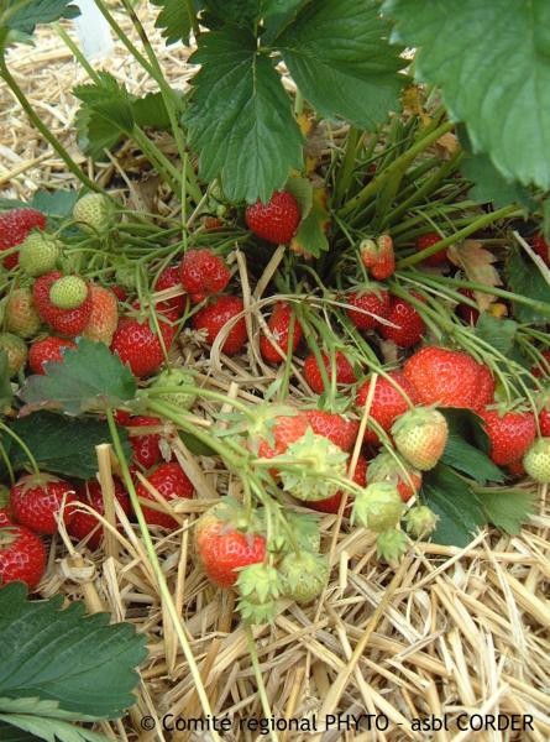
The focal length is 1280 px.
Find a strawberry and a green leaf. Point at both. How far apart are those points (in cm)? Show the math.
Strawberry: at (225, 545), depth ~ 55.3 cm
Green leaf: at (241, 118), depth ~ 62.9 cm
Offset in the image plane ~ 20.1 cm
Depth offset = 62.9 - 55.3 = 7.6 cm
Total distance = sqrt(offset in the image plane**2 + depth offset**2) = sqrt(20.1**2 + 7.6**2) = 21.5 cm
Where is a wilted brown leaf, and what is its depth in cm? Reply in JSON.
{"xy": [476, 268], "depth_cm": 70.5}
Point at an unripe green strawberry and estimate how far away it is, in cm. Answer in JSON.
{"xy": [313, 468], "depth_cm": 52.5}
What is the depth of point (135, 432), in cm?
63.1
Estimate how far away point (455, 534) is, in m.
0.627
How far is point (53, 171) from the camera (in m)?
0.852
